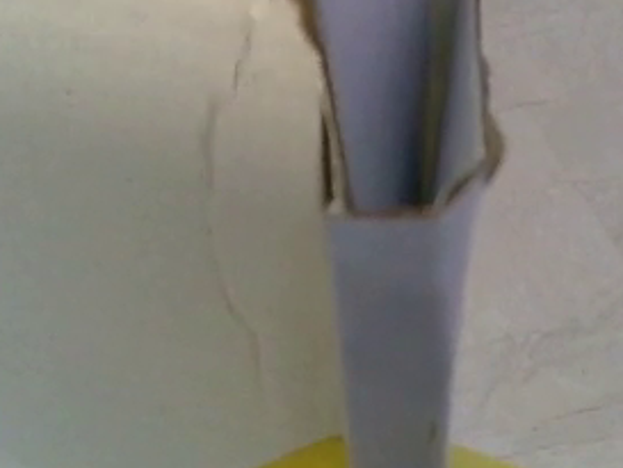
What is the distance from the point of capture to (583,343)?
0.338 m

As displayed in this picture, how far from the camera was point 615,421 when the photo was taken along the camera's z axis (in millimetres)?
339

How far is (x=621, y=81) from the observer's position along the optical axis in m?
0.339

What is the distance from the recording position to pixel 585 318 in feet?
1.111

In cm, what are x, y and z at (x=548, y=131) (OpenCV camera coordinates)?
(9.1, -3.9, 33.8)

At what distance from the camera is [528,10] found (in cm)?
33.8

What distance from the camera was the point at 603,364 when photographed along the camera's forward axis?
1.112ft

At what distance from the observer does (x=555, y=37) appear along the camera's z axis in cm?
33.8

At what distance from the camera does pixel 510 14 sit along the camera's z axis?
338mm

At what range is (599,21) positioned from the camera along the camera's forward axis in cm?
33.8
